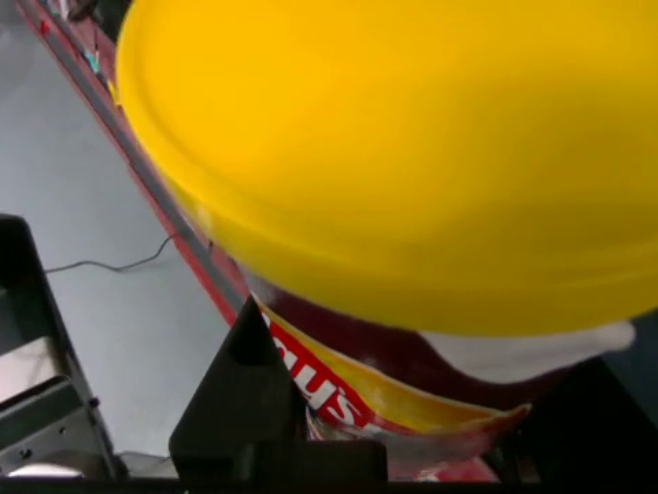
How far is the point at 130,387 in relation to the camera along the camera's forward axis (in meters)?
1.260

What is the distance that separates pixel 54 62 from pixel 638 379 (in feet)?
8.165

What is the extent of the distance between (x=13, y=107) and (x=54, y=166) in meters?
0.484

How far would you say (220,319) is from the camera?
1311 millimetres

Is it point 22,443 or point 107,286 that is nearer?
point 22,443

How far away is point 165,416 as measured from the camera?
1204mm

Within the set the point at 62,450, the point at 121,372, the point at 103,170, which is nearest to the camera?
the point at 62,450

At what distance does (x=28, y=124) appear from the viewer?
189.1cm

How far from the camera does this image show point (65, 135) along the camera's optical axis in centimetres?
181.6

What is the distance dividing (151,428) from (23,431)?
2.789 feet

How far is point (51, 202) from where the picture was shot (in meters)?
1.644

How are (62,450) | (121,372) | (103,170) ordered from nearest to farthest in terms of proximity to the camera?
(62,450), (121,372), (103,170)

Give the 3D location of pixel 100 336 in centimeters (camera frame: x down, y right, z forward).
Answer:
(26.4, -66.9, 135.4)

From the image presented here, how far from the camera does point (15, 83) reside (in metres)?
2.055

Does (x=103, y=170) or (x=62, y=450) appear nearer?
(x=62, y=450)

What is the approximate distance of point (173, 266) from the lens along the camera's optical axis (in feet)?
4.698

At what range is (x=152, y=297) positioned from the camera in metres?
1.392

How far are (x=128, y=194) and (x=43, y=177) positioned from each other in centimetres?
38.2

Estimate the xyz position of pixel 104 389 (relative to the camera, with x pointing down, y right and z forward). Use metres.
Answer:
(0.391, -0.615, 1.267)

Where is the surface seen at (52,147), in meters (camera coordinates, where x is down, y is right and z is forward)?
(-0.384, -1.066, 1.791)

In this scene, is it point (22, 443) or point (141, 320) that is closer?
point (22, 443)

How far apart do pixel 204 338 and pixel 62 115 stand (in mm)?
1226

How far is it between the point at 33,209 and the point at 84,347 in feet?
2.031
